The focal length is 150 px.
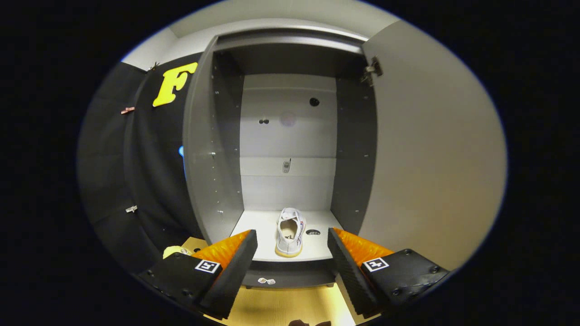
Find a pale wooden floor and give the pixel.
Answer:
(281, 308)

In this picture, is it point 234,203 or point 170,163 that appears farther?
point 170,163

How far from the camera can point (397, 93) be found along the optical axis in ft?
0.562

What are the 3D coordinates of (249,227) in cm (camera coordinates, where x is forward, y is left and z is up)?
(42.8, 14.1, -21.4)

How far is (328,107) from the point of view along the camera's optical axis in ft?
1.591

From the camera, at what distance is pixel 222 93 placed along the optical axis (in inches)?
11.29

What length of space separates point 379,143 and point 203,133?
13.39 inches

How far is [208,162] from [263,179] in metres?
0.274

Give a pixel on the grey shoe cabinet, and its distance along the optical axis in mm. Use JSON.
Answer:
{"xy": [213, 149], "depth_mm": 286}

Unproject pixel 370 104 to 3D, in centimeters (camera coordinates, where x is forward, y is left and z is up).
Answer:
(26.7, -16.8, 16.3)

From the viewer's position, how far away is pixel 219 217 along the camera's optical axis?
0.301 m

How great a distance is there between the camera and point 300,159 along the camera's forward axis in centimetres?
51.9

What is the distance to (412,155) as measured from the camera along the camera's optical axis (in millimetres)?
170

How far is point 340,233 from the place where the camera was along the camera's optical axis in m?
0.129

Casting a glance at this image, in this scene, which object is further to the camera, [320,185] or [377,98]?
[320,185]

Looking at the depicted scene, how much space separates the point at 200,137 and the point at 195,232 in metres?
0.686

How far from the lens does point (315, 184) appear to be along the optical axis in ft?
1.782

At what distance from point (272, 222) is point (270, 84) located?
555 mm

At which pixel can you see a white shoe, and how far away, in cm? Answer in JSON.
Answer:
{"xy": [290, 232], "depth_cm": 37.9}

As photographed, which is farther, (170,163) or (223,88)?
(170,163)
